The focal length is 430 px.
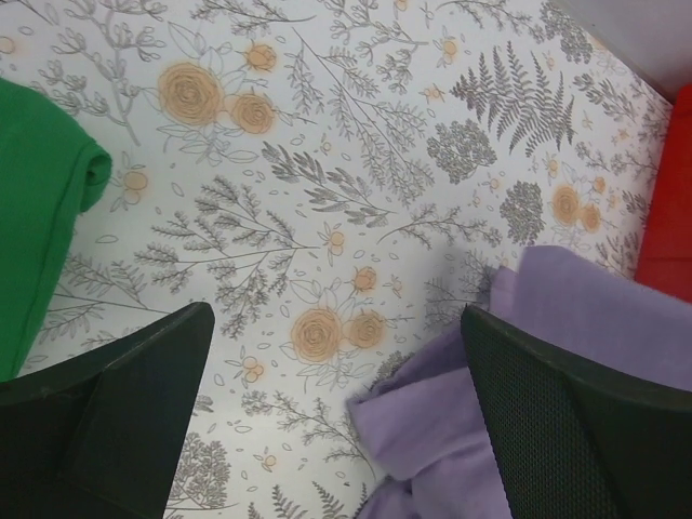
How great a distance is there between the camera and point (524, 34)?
0.392 m

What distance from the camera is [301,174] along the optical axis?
11.83 inches

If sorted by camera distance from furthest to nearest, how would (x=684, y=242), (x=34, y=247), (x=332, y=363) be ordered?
(x=684, y=242) > (x=332, y=363) > (x=34, y=247)

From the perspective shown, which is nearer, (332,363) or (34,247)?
(34,247)

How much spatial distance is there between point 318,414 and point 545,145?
0.325 meters

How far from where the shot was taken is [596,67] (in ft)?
1.430

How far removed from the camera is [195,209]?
271 mm

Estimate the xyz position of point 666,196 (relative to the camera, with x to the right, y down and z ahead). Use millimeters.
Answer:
(365, -75, 465)

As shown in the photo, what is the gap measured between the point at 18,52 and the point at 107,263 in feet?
0.404

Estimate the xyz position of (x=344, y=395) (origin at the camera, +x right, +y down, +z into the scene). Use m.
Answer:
(0.005, 0.099, 0.319)

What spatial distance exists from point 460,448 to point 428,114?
257mm

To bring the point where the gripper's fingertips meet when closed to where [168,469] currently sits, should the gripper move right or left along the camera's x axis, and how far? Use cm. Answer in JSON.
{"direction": "left", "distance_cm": 4.5}

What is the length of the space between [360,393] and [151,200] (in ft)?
0.661

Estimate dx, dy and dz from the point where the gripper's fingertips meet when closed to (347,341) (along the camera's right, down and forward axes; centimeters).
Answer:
(0.9, 4.0, 16.9)

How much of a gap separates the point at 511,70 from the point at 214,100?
0.274m

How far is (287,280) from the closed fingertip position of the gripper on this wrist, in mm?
152

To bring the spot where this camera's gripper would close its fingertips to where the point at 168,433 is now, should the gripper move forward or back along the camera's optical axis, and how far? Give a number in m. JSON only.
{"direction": "back", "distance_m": 0.036}

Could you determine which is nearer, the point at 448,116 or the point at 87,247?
the point at 87,247

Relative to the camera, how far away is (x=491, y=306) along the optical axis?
373 mm

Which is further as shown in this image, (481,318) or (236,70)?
(236,70)

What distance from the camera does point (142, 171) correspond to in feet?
0.843

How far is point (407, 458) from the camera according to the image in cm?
30.6

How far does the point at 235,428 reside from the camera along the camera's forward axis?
28.4 cm

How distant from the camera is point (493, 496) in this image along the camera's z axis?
27.3 cm

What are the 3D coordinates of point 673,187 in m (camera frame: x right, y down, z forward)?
(0.370, -0.084, 0.461)

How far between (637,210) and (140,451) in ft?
1.783

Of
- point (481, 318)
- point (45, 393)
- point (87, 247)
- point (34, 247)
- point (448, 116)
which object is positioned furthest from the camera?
point (448, 116)
